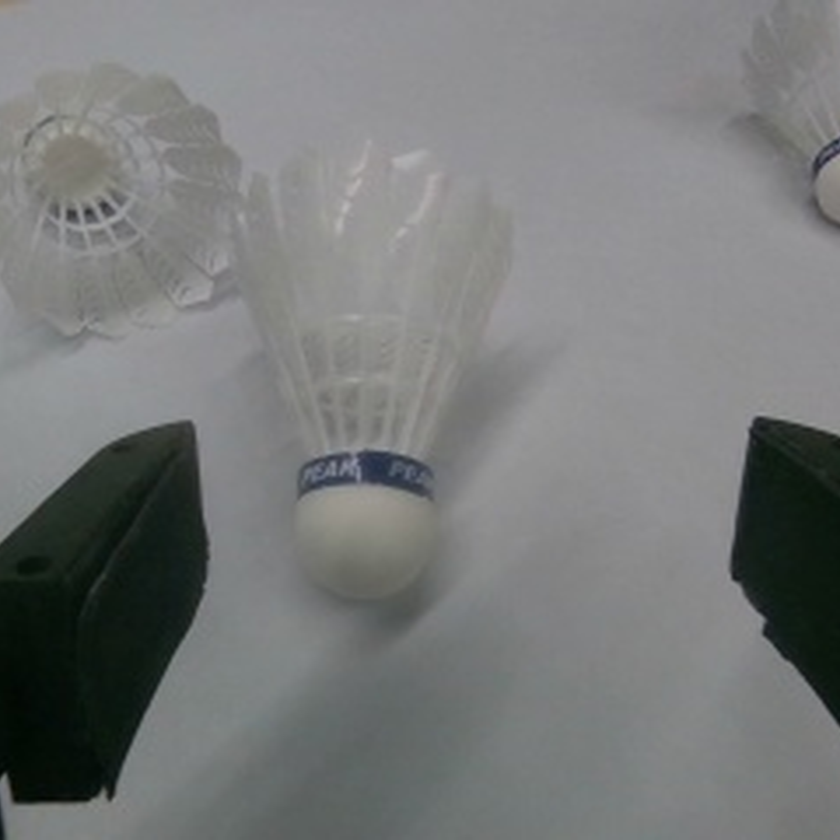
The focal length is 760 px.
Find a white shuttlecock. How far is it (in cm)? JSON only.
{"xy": [145, 229], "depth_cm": 20.6}
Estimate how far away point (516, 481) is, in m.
0.17
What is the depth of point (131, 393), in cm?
17.8
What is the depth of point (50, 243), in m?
0.19
